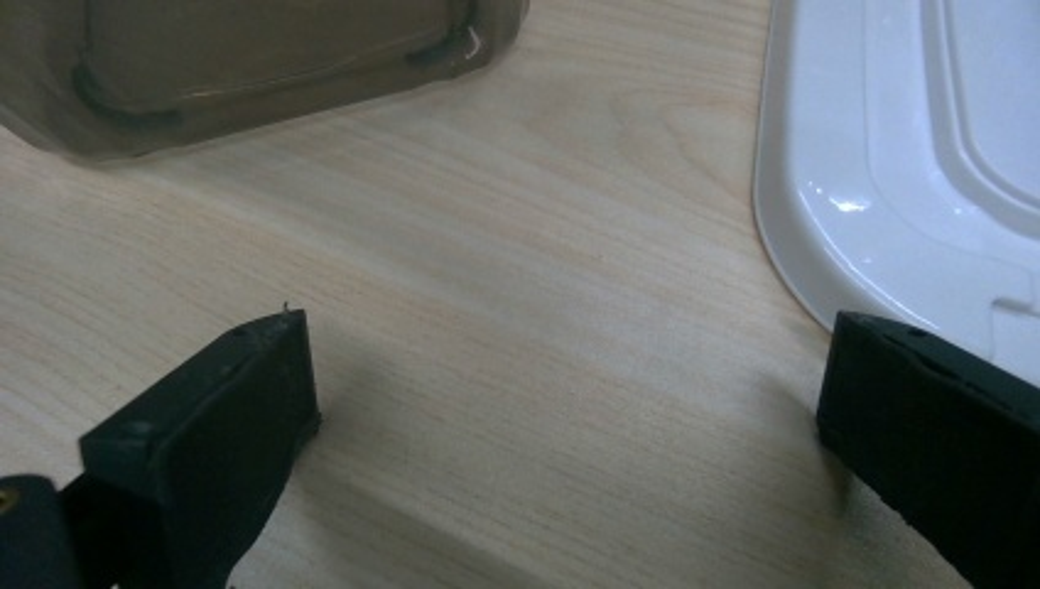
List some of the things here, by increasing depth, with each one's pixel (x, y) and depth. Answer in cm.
white plastic lid: [898, 168]; 11.2 cm
brown translucent plastic container: [89, 79]; 13.3 cm

